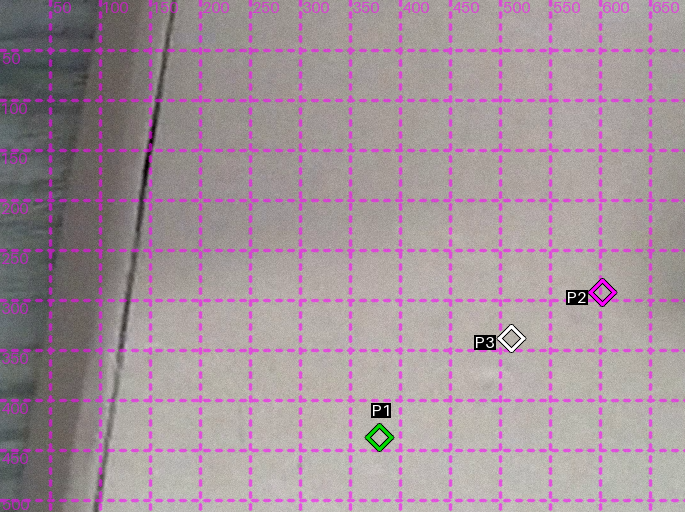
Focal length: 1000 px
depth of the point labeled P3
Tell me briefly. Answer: 21.8 cm or so.
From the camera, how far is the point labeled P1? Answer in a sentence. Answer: I'd estimate 20.6 cm.
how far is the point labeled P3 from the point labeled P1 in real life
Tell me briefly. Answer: Estimated: 3.7 cm.
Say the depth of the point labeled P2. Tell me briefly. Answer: Roughly 22.6 cm.
